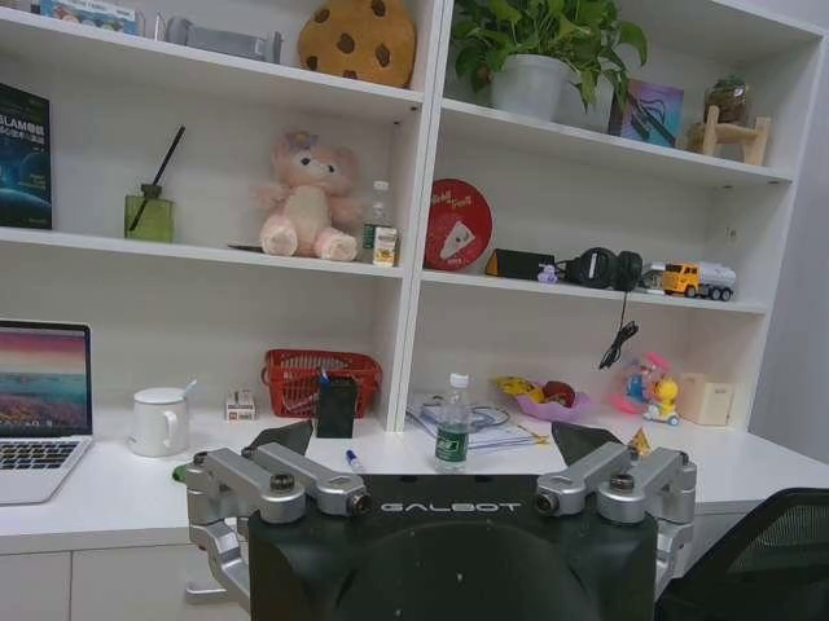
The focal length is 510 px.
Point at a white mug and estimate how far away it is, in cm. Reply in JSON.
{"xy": [159, 434], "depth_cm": 82.5}
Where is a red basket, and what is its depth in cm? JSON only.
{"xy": [292, 374], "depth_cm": 105.4}
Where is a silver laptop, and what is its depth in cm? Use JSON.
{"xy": [44, 356], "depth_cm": 79.3}
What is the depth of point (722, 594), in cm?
91.3
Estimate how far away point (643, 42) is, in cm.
106.4
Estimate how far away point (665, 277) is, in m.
1.343
